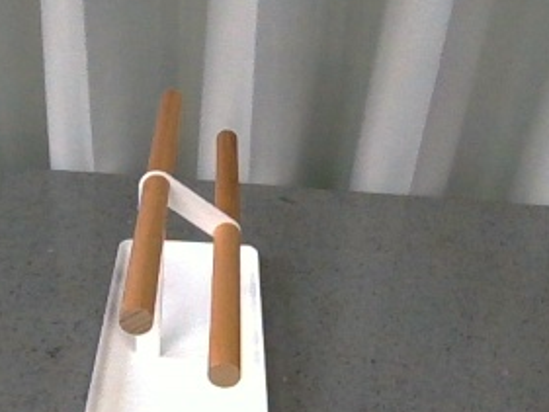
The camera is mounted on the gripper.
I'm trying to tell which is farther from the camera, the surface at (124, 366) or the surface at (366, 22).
The surface at (366, 22).
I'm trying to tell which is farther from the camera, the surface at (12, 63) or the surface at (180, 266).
The surface at (12, 63).
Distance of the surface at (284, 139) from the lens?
Approx. 27.8 inches.
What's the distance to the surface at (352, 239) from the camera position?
Approx. 26.4 inches.
